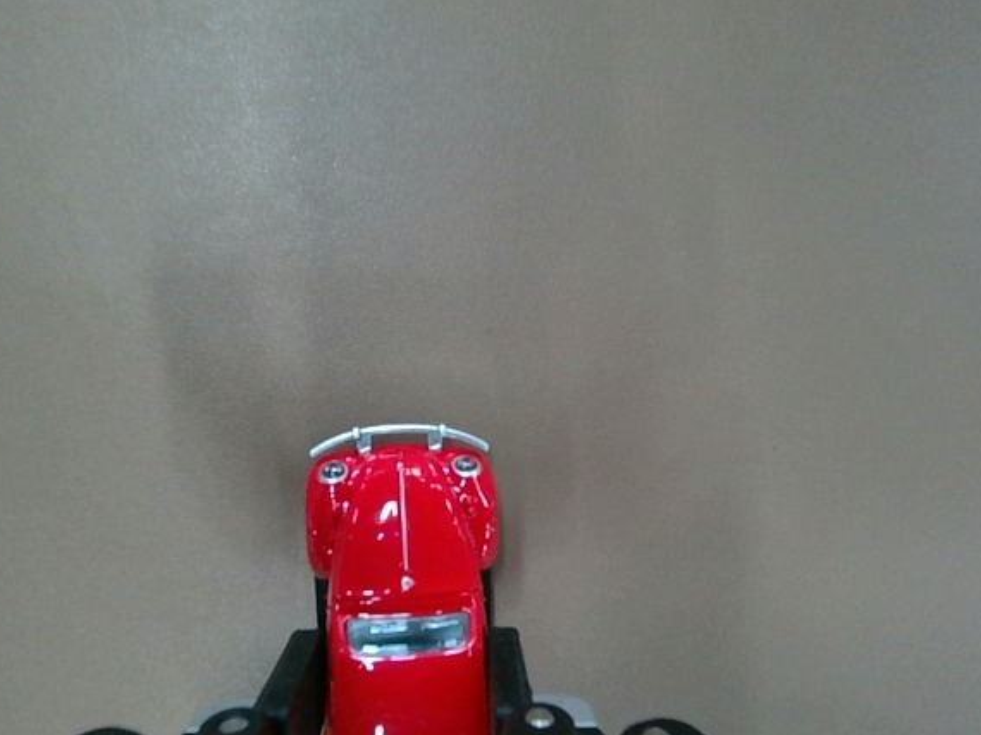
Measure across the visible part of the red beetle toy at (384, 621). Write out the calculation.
True size ≈ 3.4 cm
Edge pixels: (326, 621), (487, 621)
Size in pixels = 487 - 326 = 161 px
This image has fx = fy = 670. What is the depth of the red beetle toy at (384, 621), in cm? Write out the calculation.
Depth = focal length · true size / size in pixels = 670 · 3.4 / 161 = 14.1 cm
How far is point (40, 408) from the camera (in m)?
0.16
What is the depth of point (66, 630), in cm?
16.5
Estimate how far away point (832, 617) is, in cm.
18.2
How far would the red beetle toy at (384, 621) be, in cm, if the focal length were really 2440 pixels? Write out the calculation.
Depth = focal length · true size / size in pixels = 2440 · 3.4 / 161 = 51.5 cm
